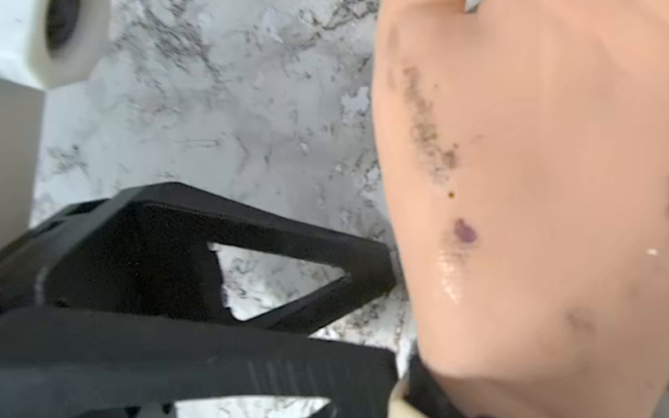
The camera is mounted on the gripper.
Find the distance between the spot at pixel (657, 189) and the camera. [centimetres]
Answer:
8.2 cm
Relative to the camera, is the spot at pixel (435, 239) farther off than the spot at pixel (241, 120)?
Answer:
no
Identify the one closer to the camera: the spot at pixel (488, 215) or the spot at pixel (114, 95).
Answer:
the spot at pixel (488, 215)
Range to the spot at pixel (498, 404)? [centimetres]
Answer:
10.0 cm
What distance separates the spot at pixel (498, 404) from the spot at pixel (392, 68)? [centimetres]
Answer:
6.1 cm
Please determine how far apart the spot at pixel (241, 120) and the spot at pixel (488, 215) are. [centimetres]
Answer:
18.8 cm
